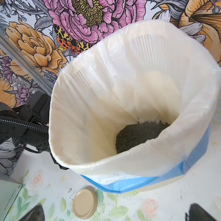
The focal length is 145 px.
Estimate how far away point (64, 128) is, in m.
0.266
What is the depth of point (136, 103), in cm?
41.8
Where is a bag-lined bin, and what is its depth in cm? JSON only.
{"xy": [82, 117], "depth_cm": 33.7}
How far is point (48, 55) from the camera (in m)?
0.663
